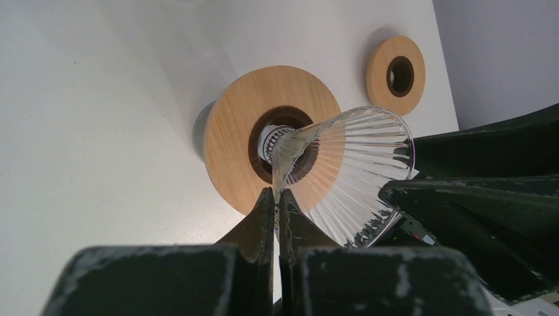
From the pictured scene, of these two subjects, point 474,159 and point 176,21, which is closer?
point 474,159

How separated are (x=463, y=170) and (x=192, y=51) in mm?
278

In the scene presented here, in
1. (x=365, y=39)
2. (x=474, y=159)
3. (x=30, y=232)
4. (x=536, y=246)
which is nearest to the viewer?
(x=536, y=246)

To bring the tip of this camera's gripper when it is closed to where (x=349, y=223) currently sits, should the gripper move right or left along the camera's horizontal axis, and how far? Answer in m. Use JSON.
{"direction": "right", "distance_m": 0.047}

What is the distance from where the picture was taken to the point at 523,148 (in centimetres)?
15.7

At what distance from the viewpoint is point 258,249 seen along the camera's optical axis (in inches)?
2.80

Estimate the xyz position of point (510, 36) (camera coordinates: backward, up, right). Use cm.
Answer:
(-47.0, 20.6, 38.5)

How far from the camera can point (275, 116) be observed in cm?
20.8

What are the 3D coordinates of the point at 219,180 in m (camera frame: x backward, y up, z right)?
(-0.196, -0.014, -0.042)

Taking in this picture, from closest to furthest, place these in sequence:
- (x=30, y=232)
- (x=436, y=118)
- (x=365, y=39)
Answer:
(x=30, y=232) → (x=365, y=39) → (x=436, y=118)

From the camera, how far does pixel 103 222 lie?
29.1 cm

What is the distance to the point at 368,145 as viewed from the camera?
174 mm

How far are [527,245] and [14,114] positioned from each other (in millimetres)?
374

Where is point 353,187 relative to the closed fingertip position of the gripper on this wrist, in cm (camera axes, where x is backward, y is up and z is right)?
(-3.8, -0.1, 4.9)

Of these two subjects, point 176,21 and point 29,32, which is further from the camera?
point 176,21

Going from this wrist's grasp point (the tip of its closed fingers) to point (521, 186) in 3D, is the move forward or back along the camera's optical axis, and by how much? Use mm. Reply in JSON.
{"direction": "back", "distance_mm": 28}

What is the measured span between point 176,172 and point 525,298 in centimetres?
30.2

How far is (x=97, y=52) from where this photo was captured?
266mm

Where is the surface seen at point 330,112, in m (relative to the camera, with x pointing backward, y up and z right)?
(-0.232, 0.039, 0.041)

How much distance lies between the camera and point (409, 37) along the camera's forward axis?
424mm

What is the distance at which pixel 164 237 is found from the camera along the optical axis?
1.062 ft

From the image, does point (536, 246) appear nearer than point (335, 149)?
Yes

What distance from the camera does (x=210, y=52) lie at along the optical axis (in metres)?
0.32

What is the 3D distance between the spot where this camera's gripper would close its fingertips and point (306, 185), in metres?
0.05

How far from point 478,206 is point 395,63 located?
1.139 feet

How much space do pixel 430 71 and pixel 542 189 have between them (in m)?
0.44

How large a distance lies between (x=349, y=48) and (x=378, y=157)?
0.28 metres
